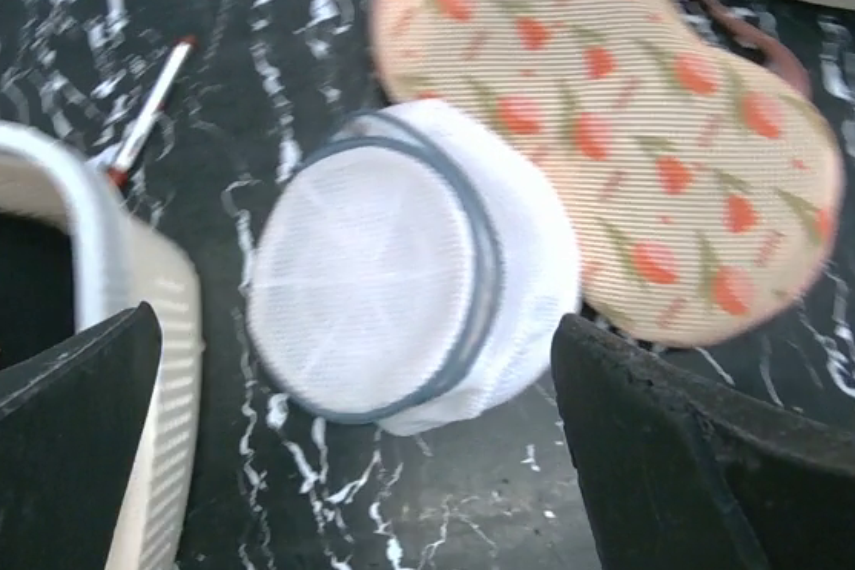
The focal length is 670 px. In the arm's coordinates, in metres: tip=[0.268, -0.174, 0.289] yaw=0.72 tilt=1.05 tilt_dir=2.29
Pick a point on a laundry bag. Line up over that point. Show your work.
Laundry bag: at (412, 295)
Going straight down, the gripper lands at: (359, 345)
Offset right in the image ≈ 0.029 m
Offset up in the image ≈ 0.027 m
Image right, in the arm's axes = (cos(yaw), sin(yaw)) = (cos(0.72), sin(0.72)) = (0.752, 0.659)
Image up, in the arm's axes = (-sin(yaw), cos(yaw)) = (-0.659, 0.752)
Move = offset right × image right + offset up × image up = 0.029 × (0.752, 0.659) + 0.027 × (-0.659, 0.752) = (0.004, 0.039) m
Target = tip + move = (0.268, -0.174) + (0.004, 0.039) = (0.272, -0.135) m
Distance to move = √(0.004² + 0.039²) = 0.039 m
Lined up to begin with (within 0.02 m)? 0.039 ≥ 0.02, so no
